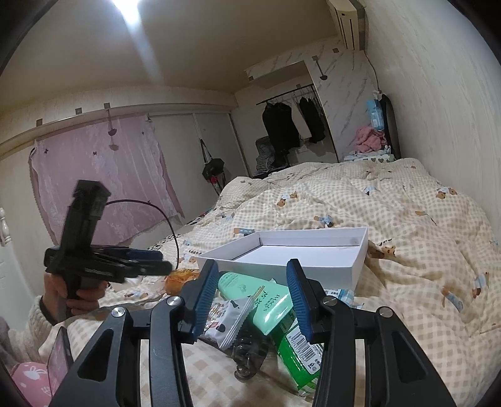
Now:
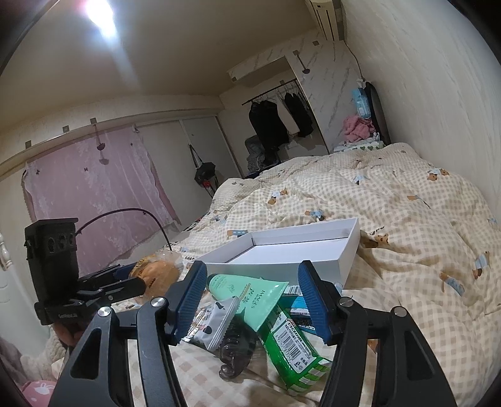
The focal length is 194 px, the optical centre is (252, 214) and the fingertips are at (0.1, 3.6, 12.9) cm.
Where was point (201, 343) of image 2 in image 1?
[212, 341]
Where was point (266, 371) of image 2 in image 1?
[276, 372]
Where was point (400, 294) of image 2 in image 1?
[403, 305]
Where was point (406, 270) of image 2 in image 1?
[410, 283]
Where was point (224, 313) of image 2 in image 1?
[238, 312]
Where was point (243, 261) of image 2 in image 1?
[249, 260]
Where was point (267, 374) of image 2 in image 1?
[278, 375]
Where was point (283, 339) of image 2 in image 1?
[296, 341]
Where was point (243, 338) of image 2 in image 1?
[255, 339]
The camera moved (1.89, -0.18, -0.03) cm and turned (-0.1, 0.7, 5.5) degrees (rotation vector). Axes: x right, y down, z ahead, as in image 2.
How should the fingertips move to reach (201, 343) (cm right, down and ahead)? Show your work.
Same point in image 1: (212, 341)
Lens distortion: too large to triangulate
Estimated depth ~ 13.3 cm
Right of the camera ~ -4.3 cm
Down from the camera ~ 10.9 cm
From the fingertips = (right, down, depth) - fingertips = (-4.3, 10.9, 13.3) - (0.1, 3.6, 12.9) = (-4.4, 7.3, 0.4) cm
Would the fingertips close on that exact spot? no
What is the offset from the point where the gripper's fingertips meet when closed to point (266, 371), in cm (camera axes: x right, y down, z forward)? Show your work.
Same point in image 1: (276, 372)
Lens distortion: too large to triangulate
Estimated depth ~ 11.4 cm
Right of the camera ~ 1.1 cm
Down from the camera ~ 12.3 cm
From the fingertips = (right, down, depth) - fingertips = (1.1, 12.3, 11.4) - (0.1, 3.6, 12.9) = (1.0, 8.7, -1.5) cm
Would the fingertips close on that exact spot? no
